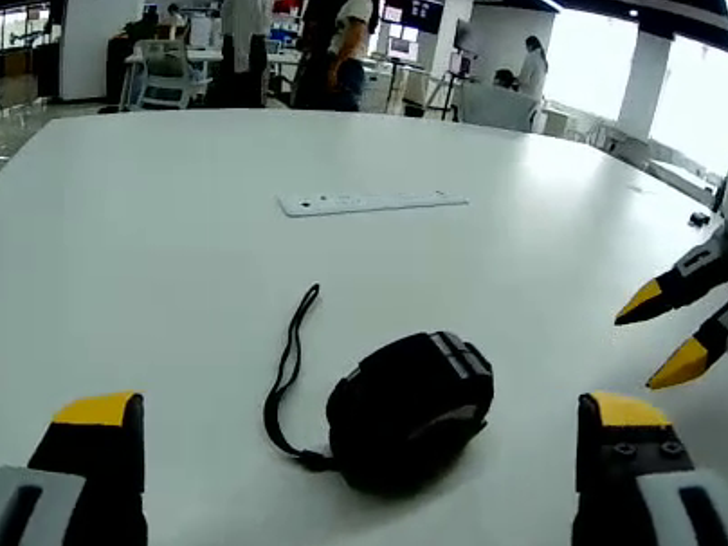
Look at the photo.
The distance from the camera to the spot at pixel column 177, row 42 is 79.9 in.
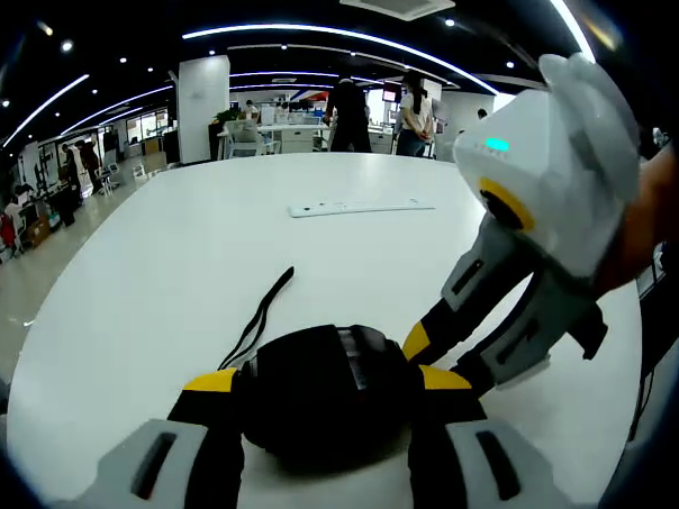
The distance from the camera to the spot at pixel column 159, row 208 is 15.3 in.
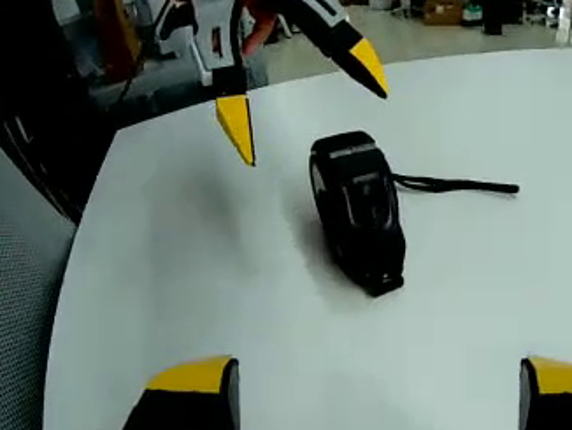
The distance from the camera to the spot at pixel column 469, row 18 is 149.1 in.
